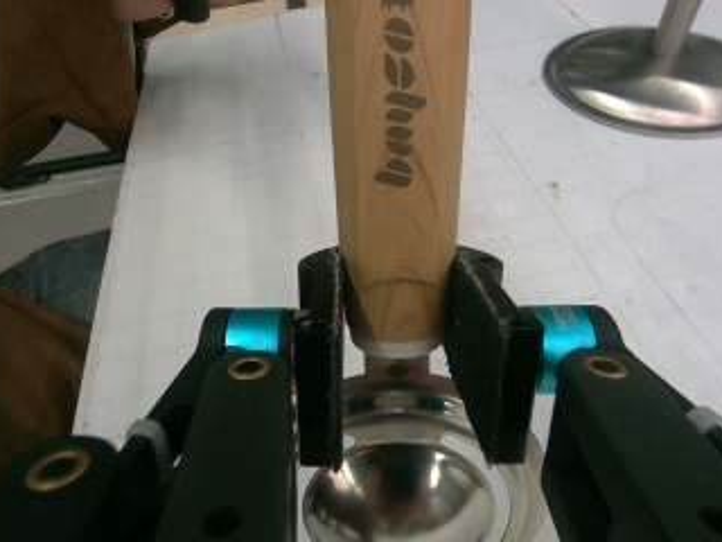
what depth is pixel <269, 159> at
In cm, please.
32.8

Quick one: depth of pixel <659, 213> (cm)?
27.1

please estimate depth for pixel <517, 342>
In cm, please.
7.1

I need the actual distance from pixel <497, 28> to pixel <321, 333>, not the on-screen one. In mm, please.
442

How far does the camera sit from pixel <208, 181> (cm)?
31.6

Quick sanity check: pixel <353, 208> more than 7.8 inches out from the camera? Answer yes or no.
No

